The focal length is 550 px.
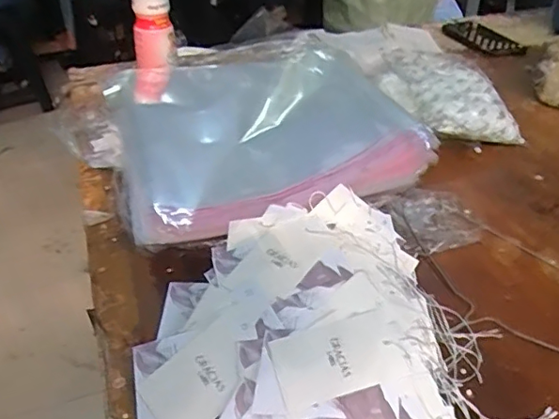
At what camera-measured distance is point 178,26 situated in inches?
99.17

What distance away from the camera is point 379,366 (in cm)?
39.4

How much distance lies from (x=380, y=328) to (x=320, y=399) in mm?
73

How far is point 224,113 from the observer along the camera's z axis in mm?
734

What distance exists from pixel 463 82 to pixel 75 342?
1285 millimetres

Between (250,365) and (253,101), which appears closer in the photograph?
(250,365)

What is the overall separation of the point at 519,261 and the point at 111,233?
1.400 feet

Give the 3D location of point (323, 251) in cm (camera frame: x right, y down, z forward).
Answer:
(3.8, 3.6, 47.2)

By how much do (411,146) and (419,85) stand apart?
0.619 feet

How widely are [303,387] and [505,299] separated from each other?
0.776 feet

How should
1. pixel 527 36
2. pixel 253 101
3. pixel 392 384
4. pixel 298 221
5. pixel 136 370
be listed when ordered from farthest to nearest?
1. pixel 527 36
2. pixel 253 101
3. pixel 298 221
4. pixel 136 370
5. pixel 392 384

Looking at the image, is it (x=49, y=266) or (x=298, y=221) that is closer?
(x=298, y=221)

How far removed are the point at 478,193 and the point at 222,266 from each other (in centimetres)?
34.0

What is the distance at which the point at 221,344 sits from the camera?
0.429 meters

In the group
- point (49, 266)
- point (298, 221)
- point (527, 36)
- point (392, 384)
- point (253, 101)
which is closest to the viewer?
point (392, 384)

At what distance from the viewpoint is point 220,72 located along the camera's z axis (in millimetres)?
859

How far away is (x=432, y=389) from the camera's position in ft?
1.263

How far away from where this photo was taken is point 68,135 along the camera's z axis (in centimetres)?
74.7

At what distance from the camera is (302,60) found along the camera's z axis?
91.5cm

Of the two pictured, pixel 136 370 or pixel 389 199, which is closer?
pixel 136 370

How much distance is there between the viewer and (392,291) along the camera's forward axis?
0.455 meters

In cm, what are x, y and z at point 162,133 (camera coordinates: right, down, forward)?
(-14.7, -9.4, 69.0)

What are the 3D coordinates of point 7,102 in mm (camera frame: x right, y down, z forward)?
(-1113, -436, 2257)
